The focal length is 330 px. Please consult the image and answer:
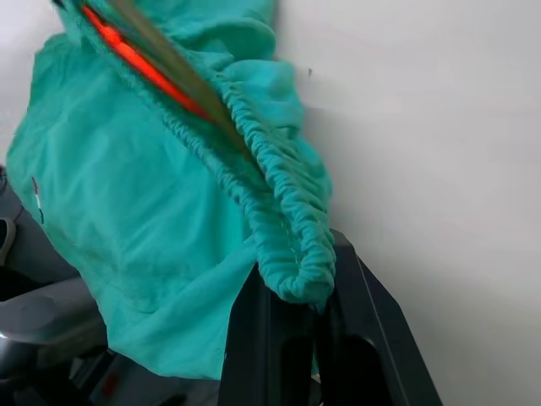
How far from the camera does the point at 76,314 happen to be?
38.4cm

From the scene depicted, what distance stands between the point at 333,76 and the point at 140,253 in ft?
0.45

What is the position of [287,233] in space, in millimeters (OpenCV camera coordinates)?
(4, 7, 70)

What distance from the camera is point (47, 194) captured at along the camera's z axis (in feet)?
0.60

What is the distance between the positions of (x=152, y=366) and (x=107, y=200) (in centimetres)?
7.8

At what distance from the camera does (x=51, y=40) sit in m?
0.22

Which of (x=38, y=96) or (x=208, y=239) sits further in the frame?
(x=38, y=96)

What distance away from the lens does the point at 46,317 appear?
1.192 feet

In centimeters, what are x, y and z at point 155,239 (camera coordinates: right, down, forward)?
(-4.6, 1.6, 13.9)

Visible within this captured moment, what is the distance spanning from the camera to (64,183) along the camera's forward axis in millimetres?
177

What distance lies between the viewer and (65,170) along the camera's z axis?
179 mm

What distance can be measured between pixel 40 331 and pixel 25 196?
0.753 ft

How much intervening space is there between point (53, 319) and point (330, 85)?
37.8 centimetres

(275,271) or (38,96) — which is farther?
(38,96)

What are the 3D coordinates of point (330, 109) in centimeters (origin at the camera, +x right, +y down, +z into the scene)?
(3.4, -4.9, 18.0)

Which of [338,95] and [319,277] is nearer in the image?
[319,277]

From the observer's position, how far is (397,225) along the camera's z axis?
15.9 centimetres

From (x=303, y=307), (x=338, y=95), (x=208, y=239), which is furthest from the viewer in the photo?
(x=338, y=95)

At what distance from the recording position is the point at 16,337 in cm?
33.5

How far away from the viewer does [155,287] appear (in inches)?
5.46

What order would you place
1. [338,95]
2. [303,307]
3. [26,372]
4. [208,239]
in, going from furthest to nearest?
[26,372]
[338,95]
[208,239]
[303,307]

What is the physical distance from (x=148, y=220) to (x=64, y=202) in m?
0.06

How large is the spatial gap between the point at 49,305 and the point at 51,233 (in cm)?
25.2
